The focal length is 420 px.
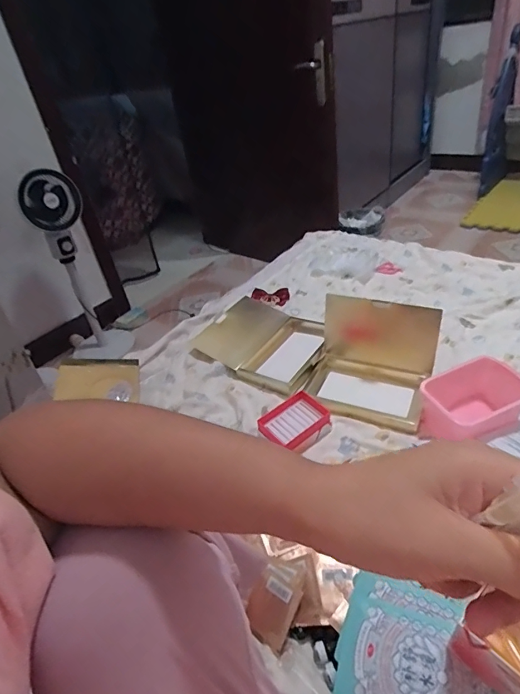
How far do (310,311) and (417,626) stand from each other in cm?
72.3

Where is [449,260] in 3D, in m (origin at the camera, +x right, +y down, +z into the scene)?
(0.537, -0.244, 1.204)

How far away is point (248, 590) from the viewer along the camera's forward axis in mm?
470

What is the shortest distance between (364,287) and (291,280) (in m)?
0.199

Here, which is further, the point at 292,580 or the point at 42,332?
the point at 42,332

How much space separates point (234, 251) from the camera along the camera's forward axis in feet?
7.989

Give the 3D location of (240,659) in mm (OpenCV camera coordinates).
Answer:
(-12, 196, 266)

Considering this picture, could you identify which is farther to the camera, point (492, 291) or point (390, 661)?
point (492, 291)

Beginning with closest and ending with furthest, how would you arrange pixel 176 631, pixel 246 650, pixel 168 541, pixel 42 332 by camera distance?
pixel 176 631 → pixel 168 541 → pixel 246 650 → pixel 42 332

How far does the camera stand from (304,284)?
115.9cm

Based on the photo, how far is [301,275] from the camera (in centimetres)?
119.4

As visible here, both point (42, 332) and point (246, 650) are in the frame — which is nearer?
point (246, 650)

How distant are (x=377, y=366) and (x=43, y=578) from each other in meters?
0.756

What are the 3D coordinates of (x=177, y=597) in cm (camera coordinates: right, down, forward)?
(-4.7, 14.3, 24.2)

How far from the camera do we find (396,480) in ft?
0.561

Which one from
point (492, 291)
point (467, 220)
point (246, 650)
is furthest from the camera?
point (467, 220)

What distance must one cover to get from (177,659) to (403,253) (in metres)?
1.206

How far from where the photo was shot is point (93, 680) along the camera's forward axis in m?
0.208

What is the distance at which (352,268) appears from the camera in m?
1.167

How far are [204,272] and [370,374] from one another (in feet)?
5.114

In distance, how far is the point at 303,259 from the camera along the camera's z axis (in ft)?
4.131

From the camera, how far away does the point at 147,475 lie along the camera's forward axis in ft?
0.706

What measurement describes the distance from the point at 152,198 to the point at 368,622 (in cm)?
240.2
